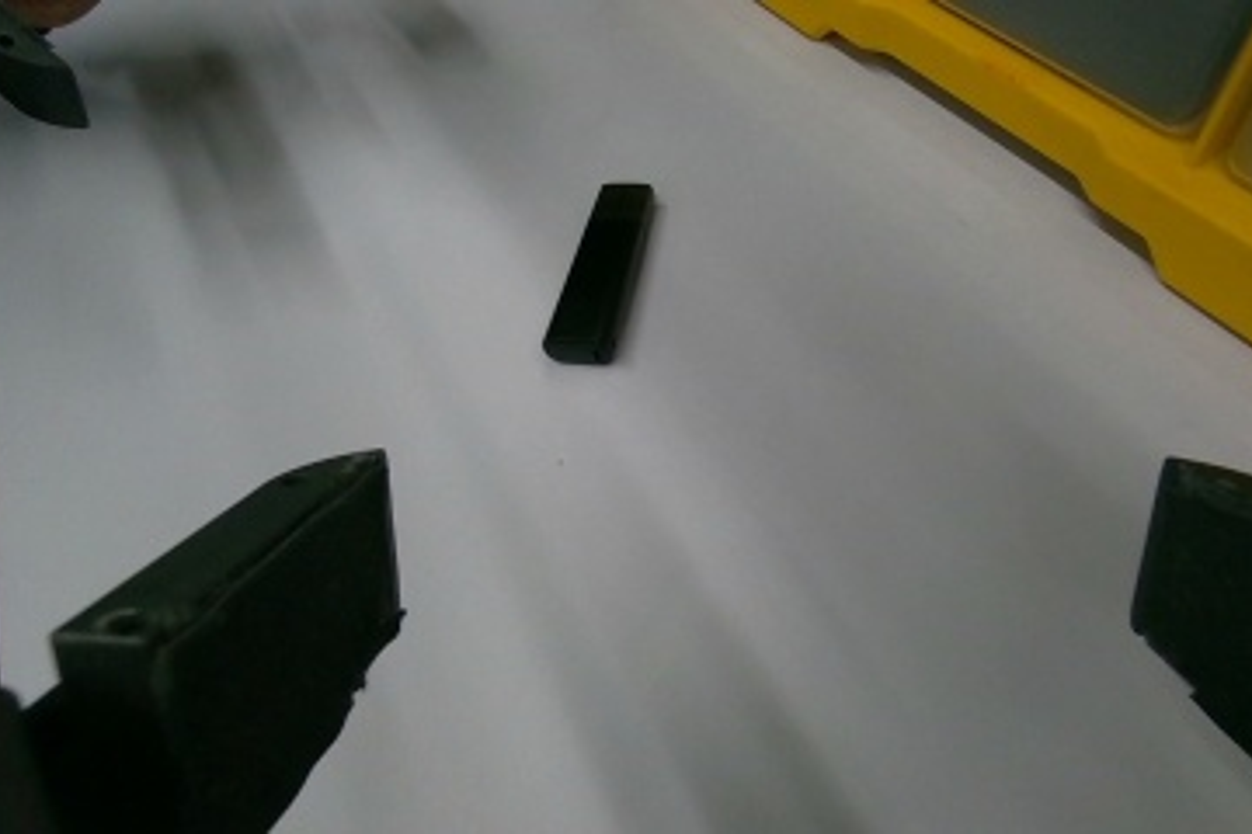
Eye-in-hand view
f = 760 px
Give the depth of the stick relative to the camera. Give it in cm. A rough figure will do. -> Close to 20 centimeters.
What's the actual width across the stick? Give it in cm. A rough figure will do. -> Close to 2 centimeters.
